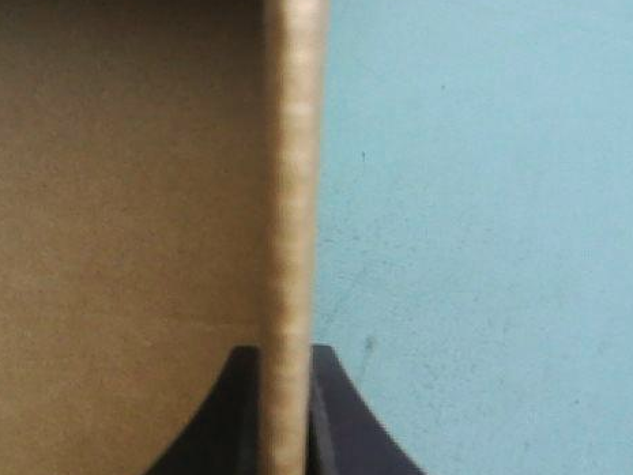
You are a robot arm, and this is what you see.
(1) What is the distance between the camera and the point at (613, 338) in centimeters? Round it.
Solution: 46
(2) What is the distance between the camera and the point at (343, 275) in centimeters? Round it.
Solution: 47
(3) What is the distance between the camera and the point at (429, 149) in centimeters? Round it.
Solution: 51
(4) What is the distance between the camera and the point at (572, 147) in centimeters? Round it.
Solution: 52
(5) What is the distance between the camera and the point at (364, 290) in centimeters? Round it.
Solution: 47
